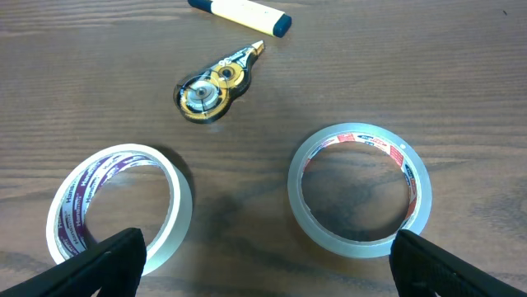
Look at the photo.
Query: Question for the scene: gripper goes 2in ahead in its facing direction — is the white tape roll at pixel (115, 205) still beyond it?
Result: Yes
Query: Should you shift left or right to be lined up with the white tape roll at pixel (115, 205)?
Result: Left
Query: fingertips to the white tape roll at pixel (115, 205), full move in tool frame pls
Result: 4.4in left, 2.2in down, 3.5in forward
